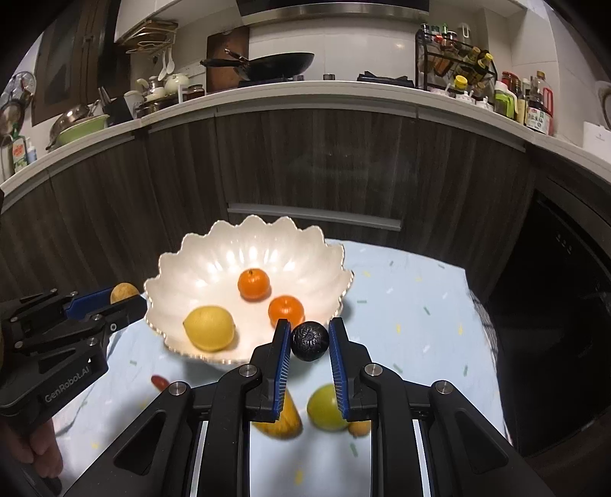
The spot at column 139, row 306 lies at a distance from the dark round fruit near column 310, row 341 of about 12.5 cm.
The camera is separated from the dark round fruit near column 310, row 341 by 11.2 cm.
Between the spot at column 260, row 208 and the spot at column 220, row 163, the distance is 20.8 cm.
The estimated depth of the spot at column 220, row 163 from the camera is 68.4 cm.
